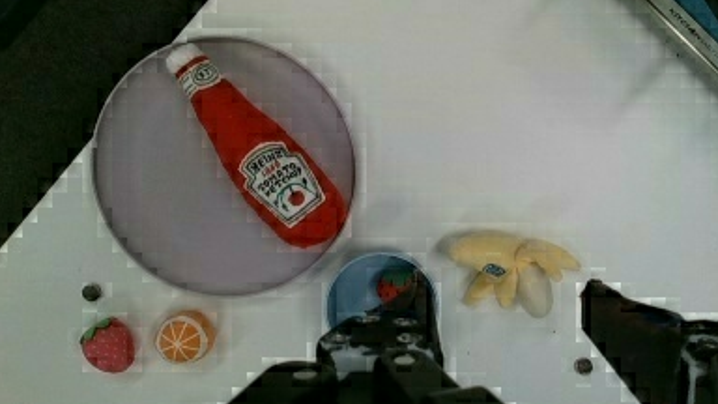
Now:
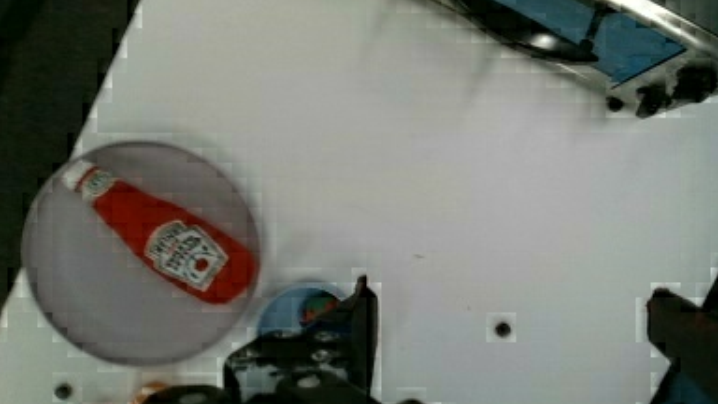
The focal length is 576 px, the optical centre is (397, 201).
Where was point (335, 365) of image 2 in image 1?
on the gripper
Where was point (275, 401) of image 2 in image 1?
on the gripper
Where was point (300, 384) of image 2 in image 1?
on the gripper
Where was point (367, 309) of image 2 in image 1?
on the gripper
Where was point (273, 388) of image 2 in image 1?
on the gripper
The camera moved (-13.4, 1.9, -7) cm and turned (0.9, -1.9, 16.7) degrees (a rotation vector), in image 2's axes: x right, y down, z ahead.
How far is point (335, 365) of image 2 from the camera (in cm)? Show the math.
Same point in image 1: it moves with the camera, so can't triangulate
Estimated depth ≈ 11.0 cm
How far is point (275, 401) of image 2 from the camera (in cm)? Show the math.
Same point in image 1: it moves with the camera, so can't triangulate
Estimated depth ≈ 10.4 cm
